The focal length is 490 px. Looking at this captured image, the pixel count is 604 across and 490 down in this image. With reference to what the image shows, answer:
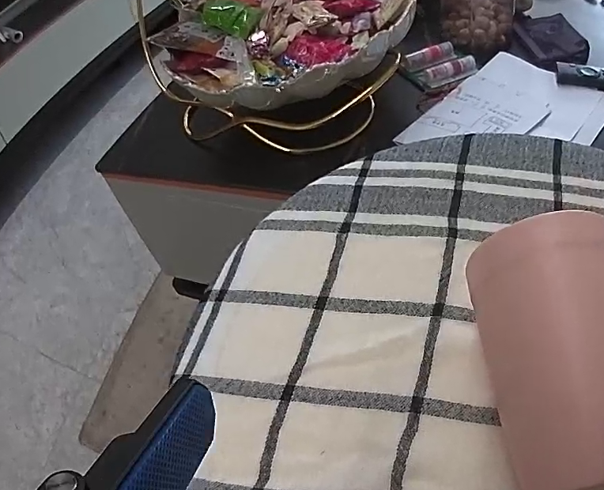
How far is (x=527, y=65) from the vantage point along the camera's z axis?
0.504 meters

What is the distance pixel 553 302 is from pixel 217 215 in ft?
1.332

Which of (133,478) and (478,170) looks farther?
(478,170)

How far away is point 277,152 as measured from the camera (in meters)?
0.485

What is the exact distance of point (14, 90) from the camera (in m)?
1.167

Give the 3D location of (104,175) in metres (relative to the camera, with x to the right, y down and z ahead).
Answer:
(-0.243, -0.082, 0.553)

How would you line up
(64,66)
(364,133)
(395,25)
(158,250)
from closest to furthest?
(395,25), (364,133), (158,250), (64,66)

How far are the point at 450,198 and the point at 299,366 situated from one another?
136mm

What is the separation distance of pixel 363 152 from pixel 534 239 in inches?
11.85

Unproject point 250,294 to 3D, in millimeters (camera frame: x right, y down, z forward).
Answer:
(-30, 28, 273)

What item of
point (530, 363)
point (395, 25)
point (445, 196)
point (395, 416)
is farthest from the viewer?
point (395, 25)

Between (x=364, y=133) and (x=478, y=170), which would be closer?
(x=478, y=170)

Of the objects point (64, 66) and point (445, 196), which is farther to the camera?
point (64, 66)

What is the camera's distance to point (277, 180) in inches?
18.15

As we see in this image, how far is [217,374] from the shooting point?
24.6 cm

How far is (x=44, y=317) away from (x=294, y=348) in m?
0.959

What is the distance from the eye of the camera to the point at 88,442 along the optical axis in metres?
0.774

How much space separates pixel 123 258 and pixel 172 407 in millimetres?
1018

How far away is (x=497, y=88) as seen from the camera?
478 millimetres

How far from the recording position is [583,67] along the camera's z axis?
471 millimetres

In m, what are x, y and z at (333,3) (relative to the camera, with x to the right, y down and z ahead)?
(0.023, -0.261, 0.481)

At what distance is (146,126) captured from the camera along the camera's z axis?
587mm

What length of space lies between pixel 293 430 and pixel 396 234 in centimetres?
12.5
